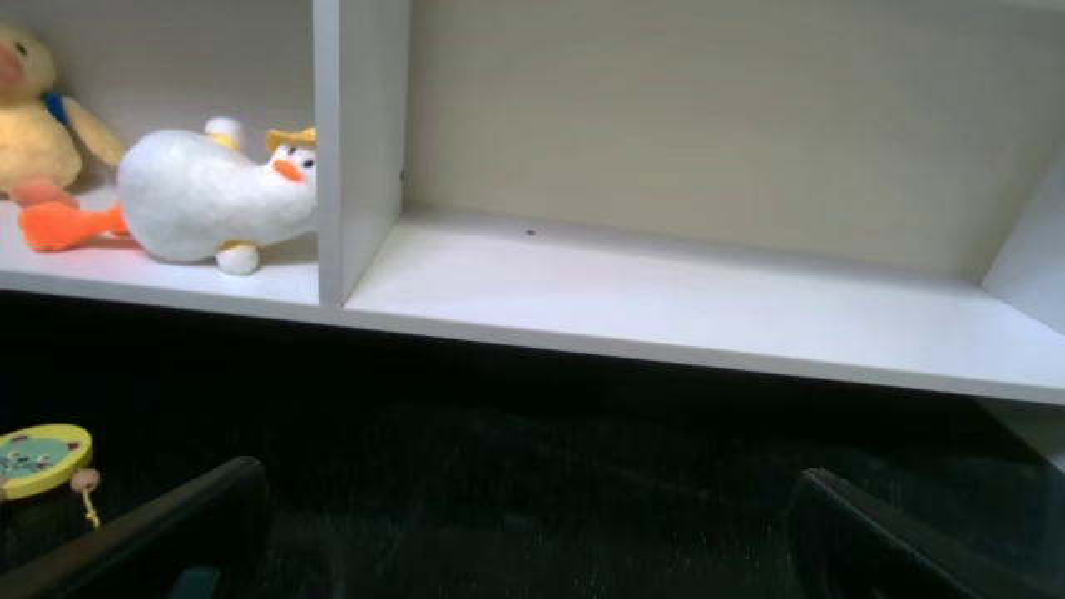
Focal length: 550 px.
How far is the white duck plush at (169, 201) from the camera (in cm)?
30.9
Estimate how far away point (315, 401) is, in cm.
36.3
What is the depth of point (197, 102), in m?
0.412
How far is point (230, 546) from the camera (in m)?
0.084
